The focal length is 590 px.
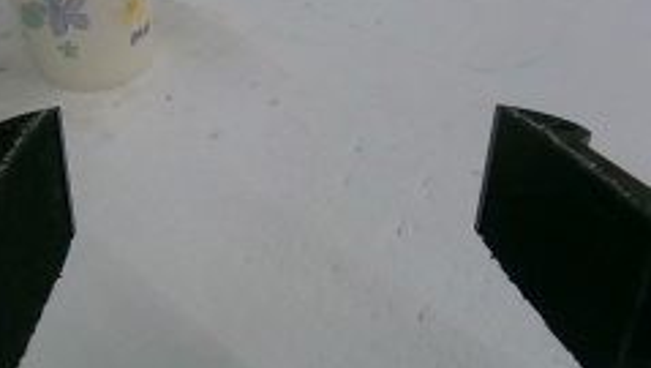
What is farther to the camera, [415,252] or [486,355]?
[415,252]

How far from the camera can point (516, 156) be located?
10.6 cm

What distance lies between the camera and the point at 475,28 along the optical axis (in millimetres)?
308

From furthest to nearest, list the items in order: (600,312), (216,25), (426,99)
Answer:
(216,25), (426,99), (600,312)

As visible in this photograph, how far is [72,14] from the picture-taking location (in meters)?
0.215

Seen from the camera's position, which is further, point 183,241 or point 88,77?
point 88,77

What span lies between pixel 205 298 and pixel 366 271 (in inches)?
2.02

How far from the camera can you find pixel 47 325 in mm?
163

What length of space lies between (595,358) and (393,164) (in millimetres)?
144

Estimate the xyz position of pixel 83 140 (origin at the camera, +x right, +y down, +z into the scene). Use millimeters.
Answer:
(-95, -17, 220)

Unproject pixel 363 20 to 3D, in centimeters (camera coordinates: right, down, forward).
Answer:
(1.8, -8.3, 30.5)

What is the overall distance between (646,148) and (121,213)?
202 millimetres

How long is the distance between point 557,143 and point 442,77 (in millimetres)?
182

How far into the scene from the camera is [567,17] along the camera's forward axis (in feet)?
1.063

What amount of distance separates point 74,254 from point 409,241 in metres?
0.110

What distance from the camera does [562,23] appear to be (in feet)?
1.046

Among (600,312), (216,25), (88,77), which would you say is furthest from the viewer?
(216,25)

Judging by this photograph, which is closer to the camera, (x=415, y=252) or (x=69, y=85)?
(x=415, y=252)

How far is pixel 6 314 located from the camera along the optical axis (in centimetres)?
7.6

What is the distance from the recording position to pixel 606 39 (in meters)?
0.310

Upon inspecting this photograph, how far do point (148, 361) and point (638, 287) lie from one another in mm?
123

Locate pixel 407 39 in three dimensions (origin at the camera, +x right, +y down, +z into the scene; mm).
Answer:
(38, -70, 295)

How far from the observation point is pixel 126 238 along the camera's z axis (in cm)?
18.9
